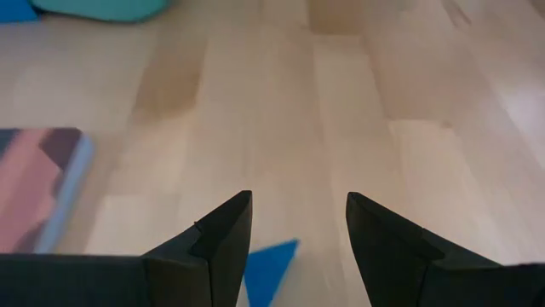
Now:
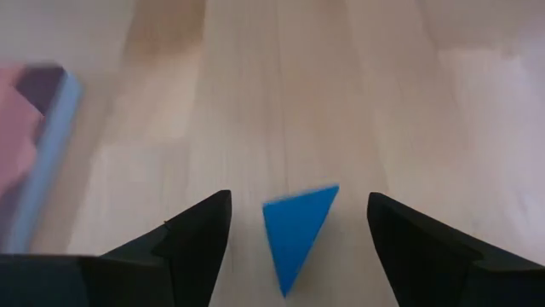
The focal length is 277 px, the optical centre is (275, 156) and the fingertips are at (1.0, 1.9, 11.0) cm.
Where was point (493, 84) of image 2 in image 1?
[432, 153]
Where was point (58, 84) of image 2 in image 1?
[75, 144]
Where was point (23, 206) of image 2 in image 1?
[39, 250]
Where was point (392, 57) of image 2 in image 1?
[350, 125]
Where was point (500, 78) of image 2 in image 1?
[438, 148]
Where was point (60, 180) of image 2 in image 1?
[70, 227]
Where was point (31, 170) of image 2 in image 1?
[48, 219]
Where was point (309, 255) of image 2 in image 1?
[275, 298]
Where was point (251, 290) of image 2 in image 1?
out of view
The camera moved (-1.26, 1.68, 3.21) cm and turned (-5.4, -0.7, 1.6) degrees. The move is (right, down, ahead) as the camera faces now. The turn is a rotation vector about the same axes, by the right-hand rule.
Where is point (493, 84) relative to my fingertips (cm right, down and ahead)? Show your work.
In image 1: (432, 153)
Lens distortion: small
With the camera's turn undone = (432, 153) rotated by (5.4, 0.7, -1.6) degrees = (437, 122)
Disparity in x = 437 - 493 = -56 px
Pixels from centre = 437 - 275 = 162 px
Depth = (focal length * move right - pixels from centre * move ahead) / disparity = (277 * (-1.26) - 162 * 3.21) / (-56) = (-349.02 - 520.02) / (-56) = -869.04 / (-56) = 15.5 cm
Right of the camera ≈ 12.4 cm
Down from the camera ≈ -4.1 cm
From the fingertips = (right, down, depth) - fingertips = (12.4, -4.1, 15.5) - (1.0, 1.9, 11.0) = (11.4, -6.0, 4.5) cm
Would the fingertips close on that exact spot? no
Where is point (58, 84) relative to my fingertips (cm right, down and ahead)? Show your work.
In image 1: (75, 144)
Lens distortion: small
With the camera's turn undone = (75, 144) rotated by (5.4, 0.7, -1.6) degrees = (78, 123)
Disparity in y = 123 - 84 = 39 px
Pixels from centre = 123 - 156 = -33 px
Depth = (focal length * move down - pixels from centre * move ahead) / disparity = (277 * 1.68 - (-33) * 3.21) / 39 = (465.36 - (-105.93)) / 39 = 571.29 / 39 = 14.6 cm
Right of the camera ≈ -11.6 cm
Down from the camera ≈ -3.8 cm
From the fingertips = (right, down, depth) - fingertips = (-11.6, -3.8, 14.6) - (1.0, 1.9, 11.0) = (-12.6, -5.7, 3.6) cm
Would the fingertips close on that exact spot? no
